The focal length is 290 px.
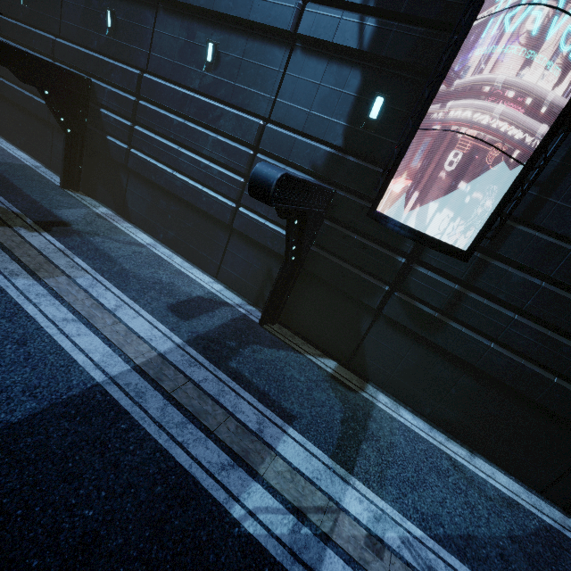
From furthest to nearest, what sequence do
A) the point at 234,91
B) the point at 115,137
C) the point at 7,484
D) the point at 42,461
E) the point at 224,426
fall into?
1. the point at 115,137
2. the point at 234,91
3. the point at 224,426
4. the point at 42,461
5. the point at 7,484

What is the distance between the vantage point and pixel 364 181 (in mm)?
8094

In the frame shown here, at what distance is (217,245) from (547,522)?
40.8ft

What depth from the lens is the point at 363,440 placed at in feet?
23.1

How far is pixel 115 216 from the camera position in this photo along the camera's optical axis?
517 inches

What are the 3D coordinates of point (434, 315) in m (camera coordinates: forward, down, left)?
(7.93, 0.83, -4.15)

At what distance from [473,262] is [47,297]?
1079 cm

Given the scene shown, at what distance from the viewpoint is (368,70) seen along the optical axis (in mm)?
7730

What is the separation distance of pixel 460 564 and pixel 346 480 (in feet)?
7.79

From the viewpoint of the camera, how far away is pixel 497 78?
6434 mm

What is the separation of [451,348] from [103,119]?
1597 cm

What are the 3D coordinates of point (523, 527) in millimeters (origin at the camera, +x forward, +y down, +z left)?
(6602, 5601, -5498)

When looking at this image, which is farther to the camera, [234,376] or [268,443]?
[234,376]

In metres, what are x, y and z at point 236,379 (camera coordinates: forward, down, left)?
(7.18, 2.37, 1.22)

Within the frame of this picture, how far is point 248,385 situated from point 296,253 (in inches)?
162

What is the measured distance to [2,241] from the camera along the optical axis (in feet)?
27.3

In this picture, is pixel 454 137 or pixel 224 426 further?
pixel 454 137

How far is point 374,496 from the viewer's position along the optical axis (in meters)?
5.83

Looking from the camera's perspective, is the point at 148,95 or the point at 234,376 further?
the point at 148,95

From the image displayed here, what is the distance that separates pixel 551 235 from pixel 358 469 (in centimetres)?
710

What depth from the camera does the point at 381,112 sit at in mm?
7766

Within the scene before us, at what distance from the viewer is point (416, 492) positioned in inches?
248

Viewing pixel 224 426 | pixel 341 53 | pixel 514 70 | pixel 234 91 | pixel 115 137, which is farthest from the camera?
pixel 115 137
